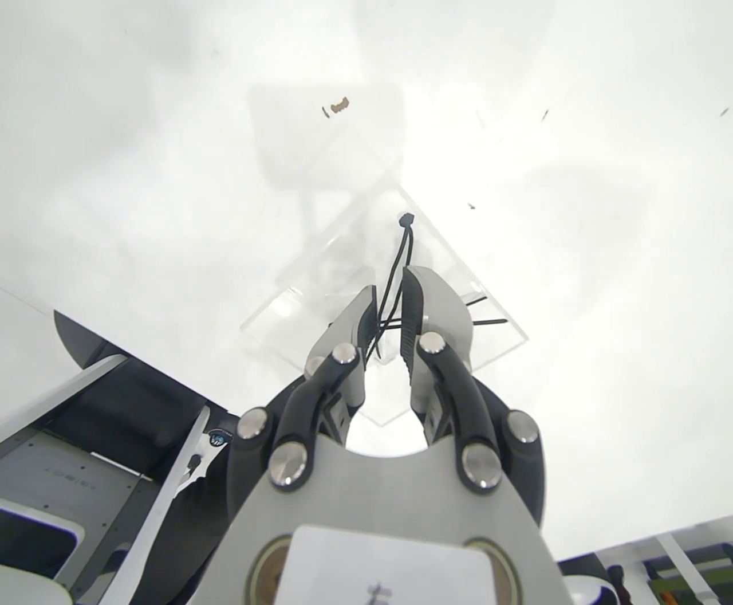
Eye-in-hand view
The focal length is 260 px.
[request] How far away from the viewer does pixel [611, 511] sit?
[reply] About 0.261 metres
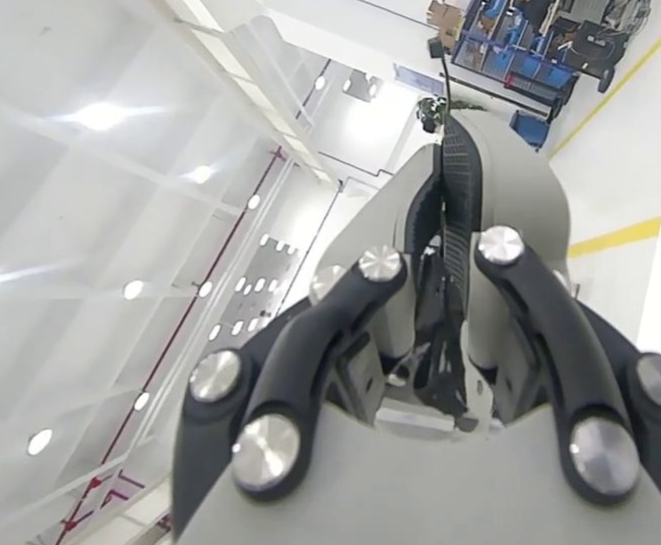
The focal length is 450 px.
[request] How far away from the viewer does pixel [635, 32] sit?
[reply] About 2.820 metres
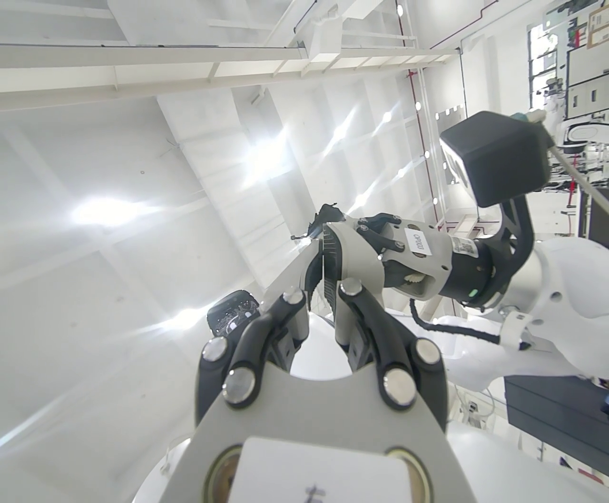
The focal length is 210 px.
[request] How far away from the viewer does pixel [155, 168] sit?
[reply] About 2.488 metres
